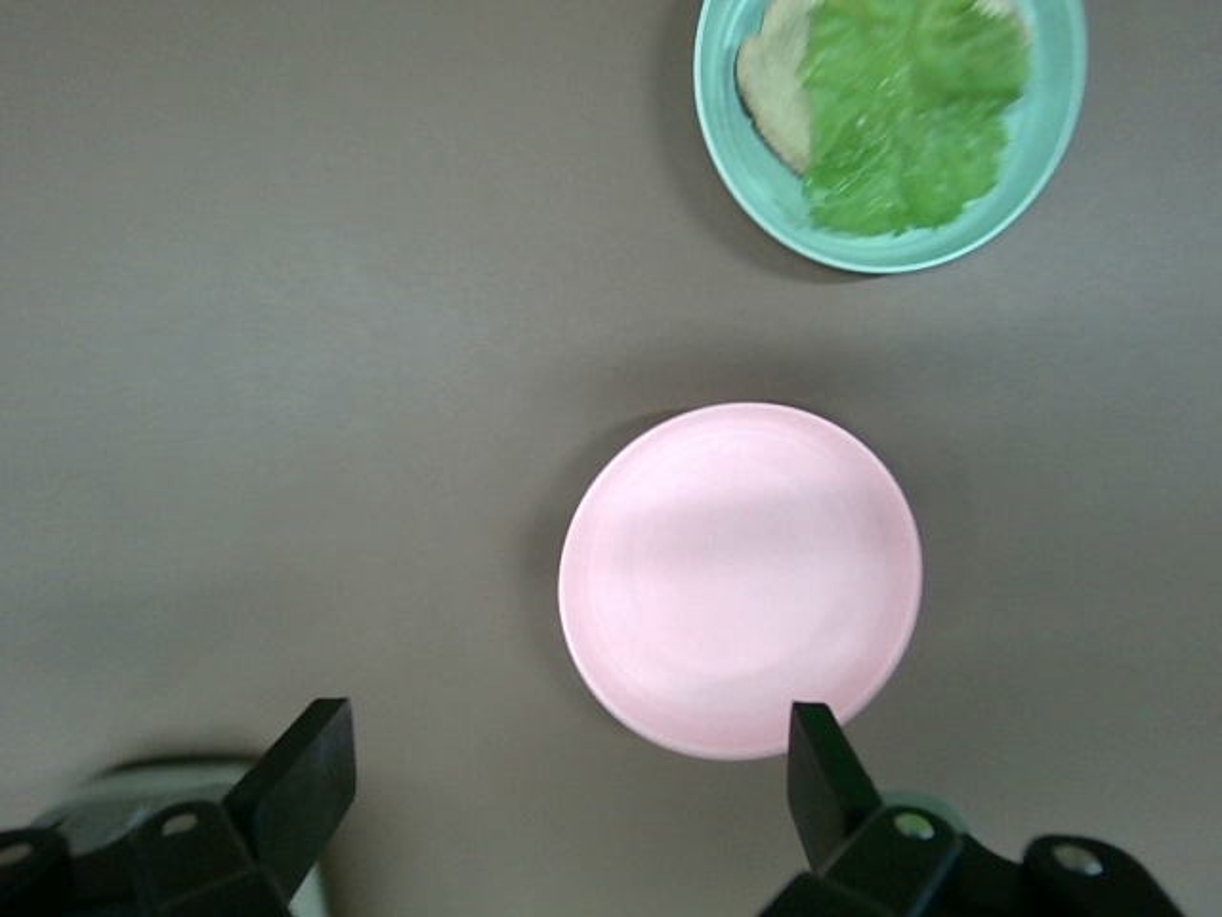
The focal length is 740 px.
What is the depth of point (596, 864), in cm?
44.9
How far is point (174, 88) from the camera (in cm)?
37.5
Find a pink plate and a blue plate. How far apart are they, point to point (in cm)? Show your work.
Pink plate: pixel (739, 564), depth ≈ 42.3 cm
Blue plate: pixel (1041, 119), depth ≈ 38.3 cm
Difference in the image plane ≈ 28.2 cm
Depth difference = 42.3 − 38.3 = 4.0 cm
Distance = √(difference in the image plane² + depth difference²) = √(28.2² + 4.0²) = 28.5 cm
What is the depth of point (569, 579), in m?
0.400
